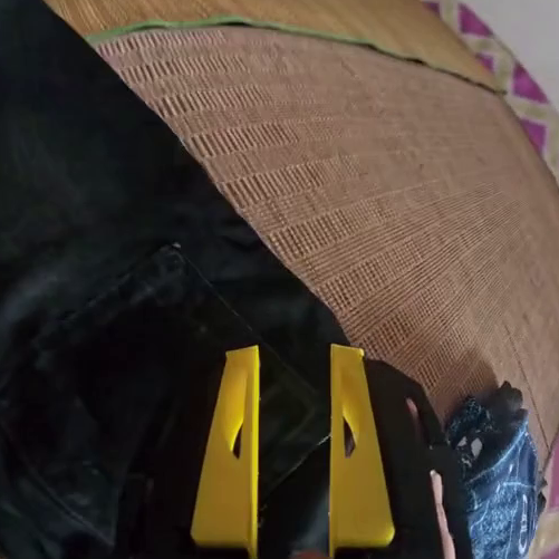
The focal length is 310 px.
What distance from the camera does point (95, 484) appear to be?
0.214 meters

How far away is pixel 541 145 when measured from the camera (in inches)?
64.76

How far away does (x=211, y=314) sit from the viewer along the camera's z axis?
1.057ft

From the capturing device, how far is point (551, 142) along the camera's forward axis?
1585mm

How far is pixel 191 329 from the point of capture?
30.9cm

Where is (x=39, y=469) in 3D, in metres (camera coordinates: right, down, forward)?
(-0.217, 0.150, 0.197)

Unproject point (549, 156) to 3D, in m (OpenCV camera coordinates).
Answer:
(1.787, -0.957, 1.631)

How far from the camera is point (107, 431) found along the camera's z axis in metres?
0.237

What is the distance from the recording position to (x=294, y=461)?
0.893 feet

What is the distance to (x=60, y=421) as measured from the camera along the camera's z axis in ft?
0.735

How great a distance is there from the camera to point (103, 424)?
0.238 metres

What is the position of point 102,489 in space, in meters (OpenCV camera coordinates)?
(-0.164, 0.175, 0.215)
